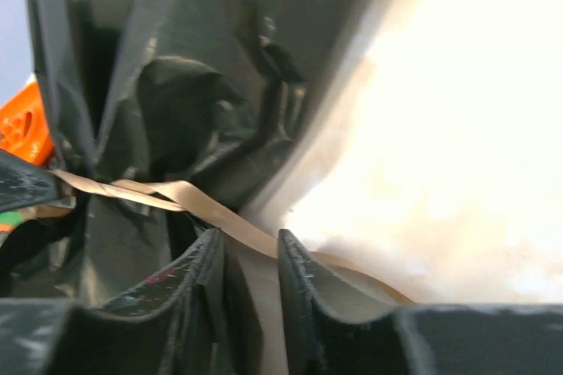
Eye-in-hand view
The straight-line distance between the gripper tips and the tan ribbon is 2.9 cm.
